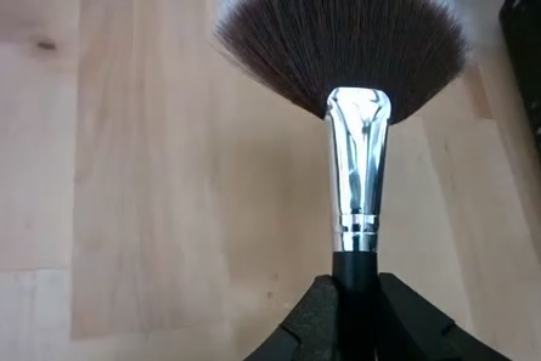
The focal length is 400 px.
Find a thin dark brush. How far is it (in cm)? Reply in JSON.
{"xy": [314, 46], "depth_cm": 10.0}
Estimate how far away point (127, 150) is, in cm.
12.2
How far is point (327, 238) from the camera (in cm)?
13.7
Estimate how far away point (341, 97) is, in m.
0.100
